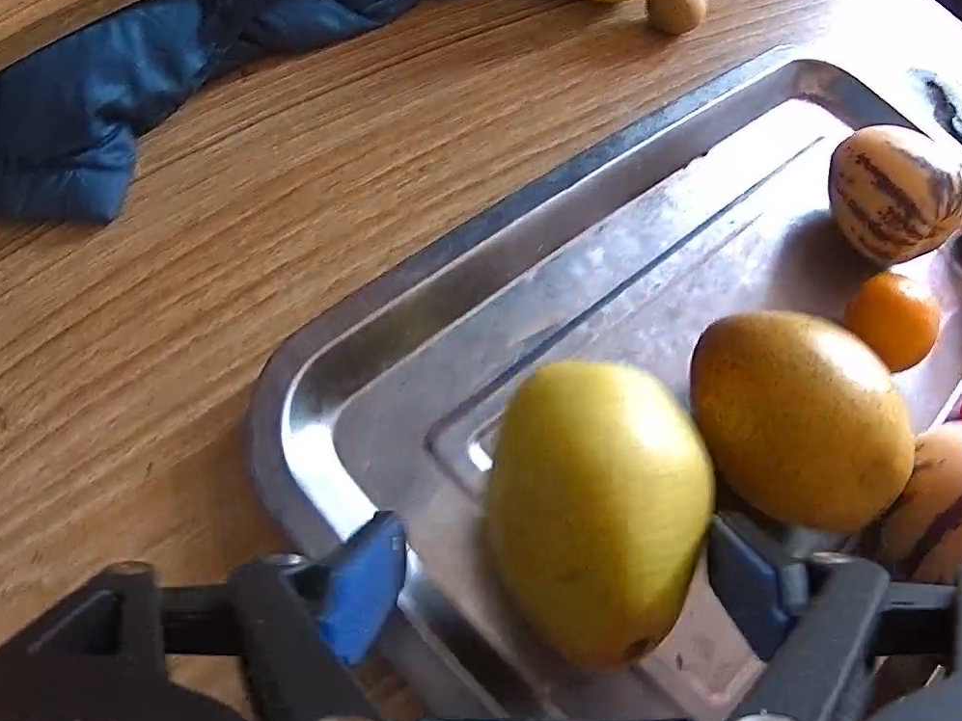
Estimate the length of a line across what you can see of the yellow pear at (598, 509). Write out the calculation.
True size ≈ 6.4 cm
Endpoints: (568, 660), (627, 364)
Size in pixels = √((627 − 568)² + (660 − 364)²) = 302 px
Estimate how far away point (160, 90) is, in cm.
21.8
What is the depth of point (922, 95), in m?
0.318
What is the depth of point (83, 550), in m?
0.161
